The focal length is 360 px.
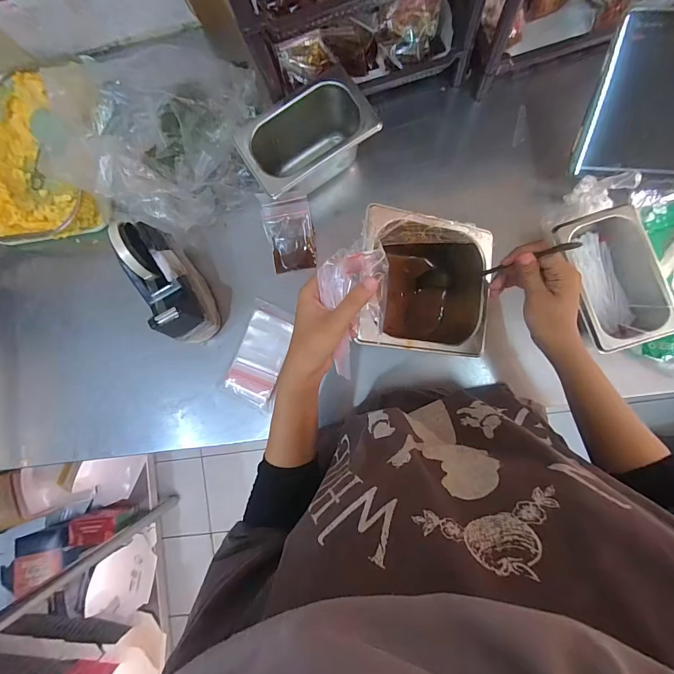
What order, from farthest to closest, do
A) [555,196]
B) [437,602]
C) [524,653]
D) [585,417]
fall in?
[555,196] > [585,417] > [437,602] > [524,653]

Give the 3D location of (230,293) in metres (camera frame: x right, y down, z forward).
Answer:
(-0.173, -0.071, 0.581)

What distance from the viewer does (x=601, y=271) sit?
1.593 ft

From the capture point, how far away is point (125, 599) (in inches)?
53.35

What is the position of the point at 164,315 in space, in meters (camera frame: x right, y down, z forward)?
(-0.223, -0.028, 0.464)

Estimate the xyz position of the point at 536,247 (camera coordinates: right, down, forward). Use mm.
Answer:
(207, -93, 372)

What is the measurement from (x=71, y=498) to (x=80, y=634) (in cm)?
47.1

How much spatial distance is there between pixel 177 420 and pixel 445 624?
52.2 cm

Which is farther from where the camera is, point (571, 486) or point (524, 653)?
point (571, 486)

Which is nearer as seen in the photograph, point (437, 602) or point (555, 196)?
point (437, 602)

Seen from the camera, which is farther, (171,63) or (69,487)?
(69,487)

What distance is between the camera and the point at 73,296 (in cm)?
63.8

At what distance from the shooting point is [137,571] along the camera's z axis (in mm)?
1356

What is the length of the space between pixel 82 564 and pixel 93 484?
1.004ft

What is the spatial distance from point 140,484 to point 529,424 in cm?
145.0

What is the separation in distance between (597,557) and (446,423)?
185 millimetres

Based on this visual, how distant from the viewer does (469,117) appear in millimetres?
615

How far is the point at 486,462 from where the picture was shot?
0.276 metres

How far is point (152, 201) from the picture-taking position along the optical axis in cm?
49.1

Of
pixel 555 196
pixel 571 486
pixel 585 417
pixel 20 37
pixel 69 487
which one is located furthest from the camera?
pixel 69 487

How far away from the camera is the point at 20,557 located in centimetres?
130.6

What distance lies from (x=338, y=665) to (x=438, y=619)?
5.0 cm

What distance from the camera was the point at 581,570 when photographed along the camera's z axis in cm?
18.9
